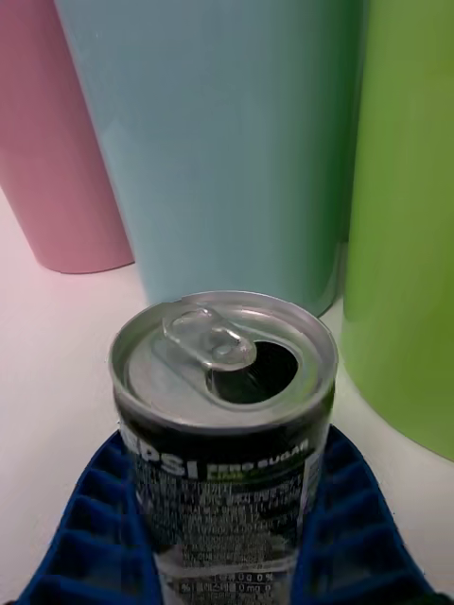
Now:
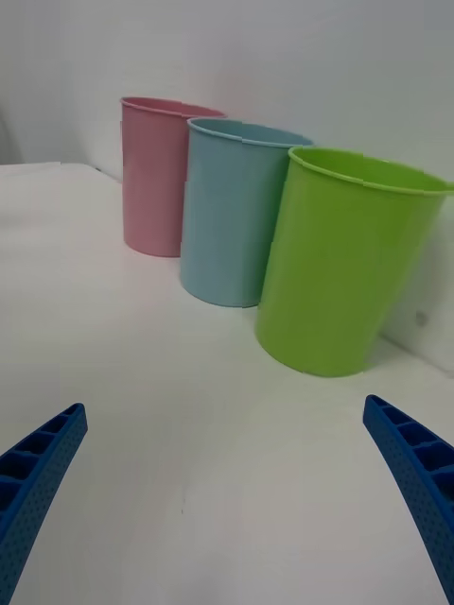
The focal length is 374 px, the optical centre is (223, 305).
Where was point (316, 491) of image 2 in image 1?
out of view
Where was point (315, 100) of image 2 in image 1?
out of view
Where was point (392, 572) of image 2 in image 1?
out of view
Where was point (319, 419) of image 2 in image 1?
out of view
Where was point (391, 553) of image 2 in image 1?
out of view
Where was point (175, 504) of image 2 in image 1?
out of view
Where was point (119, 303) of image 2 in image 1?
[27, 417]
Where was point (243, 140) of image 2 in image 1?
out of view
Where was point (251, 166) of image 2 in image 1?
out of view
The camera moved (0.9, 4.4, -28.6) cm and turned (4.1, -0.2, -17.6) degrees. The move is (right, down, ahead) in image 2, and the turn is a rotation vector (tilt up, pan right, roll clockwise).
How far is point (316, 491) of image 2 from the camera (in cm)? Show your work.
Same point in image 1: out of view, so can't triangulate
Depth ≈ 30.8 cm
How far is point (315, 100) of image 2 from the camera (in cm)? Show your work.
Same point in image 1: out of view, so can't triangulate
Depth ≈ 50.0 cm
